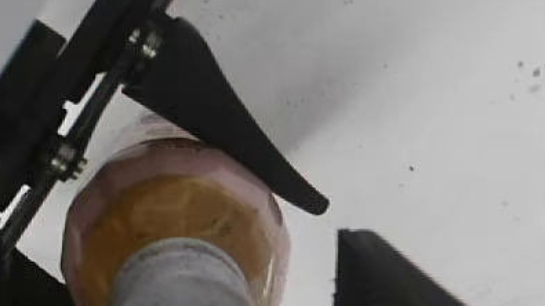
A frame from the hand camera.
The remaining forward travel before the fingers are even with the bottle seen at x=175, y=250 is 0.011 m.
